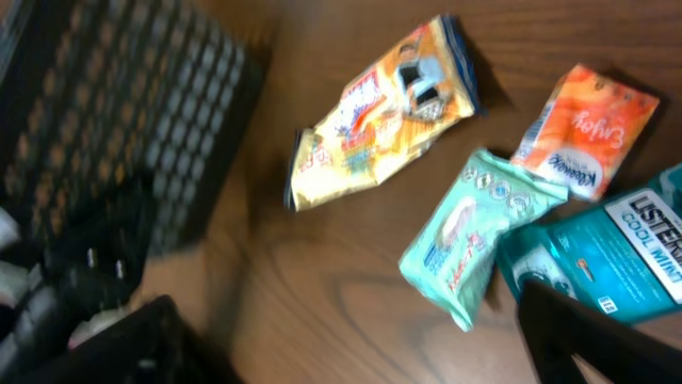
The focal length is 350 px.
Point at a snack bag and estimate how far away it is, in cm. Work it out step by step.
Position in the image: (581, 137)
Edge pixels: (554, 180), (614, 82)
Apparent span = √((614 − 554)² + (180 − 82)²) = 115 px
Actual span ≈ 6.8 cm
Depth = focal length × actual span / apparent span = 350 × 6.8 / 115 = 20.7 cm
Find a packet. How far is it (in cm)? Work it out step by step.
Position in the image: (498, 197)
Edge pixels: (429, 298), (523, 171)
Apparent span = √((523 − 429)² + (298 − 171)²) = 158 px
Actual span ≈ 11.1 cm
Depth = focal length × actual span / apparent span = 350 × 11.1 / 158 = 24.6 cm
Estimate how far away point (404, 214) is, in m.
0.319
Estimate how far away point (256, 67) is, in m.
0.517
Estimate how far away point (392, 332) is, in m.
0.297
